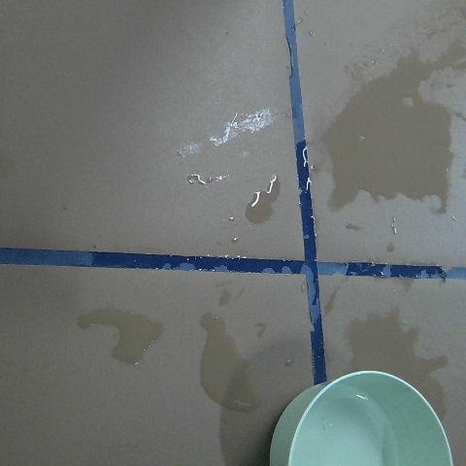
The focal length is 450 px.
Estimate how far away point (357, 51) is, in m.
0.394
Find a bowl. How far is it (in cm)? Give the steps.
Position in the image: (366, 417)
Opposite edges: (281, 418), (437, 418)
Apparent span = 437 − 281 = 156 px
Real span ≈ 10.2 cm
Distance from the camera = focal length × real span ÷ apparent span = 450 × 10.2 ÷ 156 = 29.4 cm
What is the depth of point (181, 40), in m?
0.342
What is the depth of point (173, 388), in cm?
28.6
